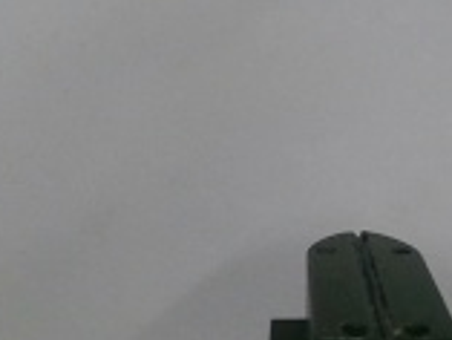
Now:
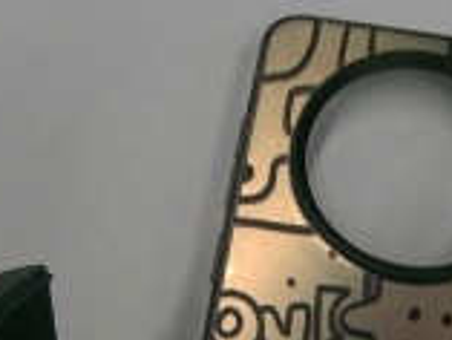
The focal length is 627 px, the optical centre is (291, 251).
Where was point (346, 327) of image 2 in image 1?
out of view
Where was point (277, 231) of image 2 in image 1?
out of view
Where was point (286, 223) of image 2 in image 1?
out of view
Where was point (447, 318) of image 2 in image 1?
out of view
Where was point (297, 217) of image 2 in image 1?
out of view
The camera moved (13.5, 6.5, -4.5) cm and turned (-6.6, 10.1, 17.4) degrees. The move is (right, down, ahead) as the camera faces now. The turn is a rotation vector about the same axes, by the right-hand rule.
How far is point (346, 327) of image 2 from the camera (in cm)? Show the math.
In image 1: out of view, so can't triangulate
Depth by eye ≈ 13.0 cm
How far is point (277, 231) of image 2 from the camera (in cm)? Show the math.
In image 1: out of view, so can't triangulate
Depth by eye ≈ 13.5 cm
